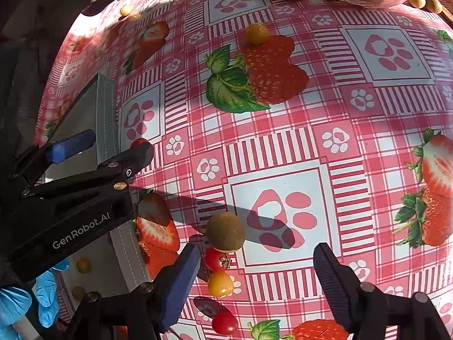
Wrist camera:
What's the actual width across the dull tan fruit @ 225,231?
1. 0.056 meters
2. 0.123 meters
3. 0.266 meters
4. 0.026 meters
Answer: 4.
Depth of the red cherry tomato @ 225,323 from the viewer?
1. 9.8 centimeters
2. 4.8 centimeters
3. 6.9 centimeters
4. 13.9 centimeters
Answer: 4.
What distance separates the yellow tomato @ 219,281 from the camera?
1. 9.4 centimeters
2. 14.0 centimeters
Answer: 2.
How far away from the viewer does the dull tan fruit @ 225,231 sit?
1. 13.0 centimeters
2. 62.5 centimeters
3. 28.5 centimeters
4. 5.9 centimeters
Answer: 1.
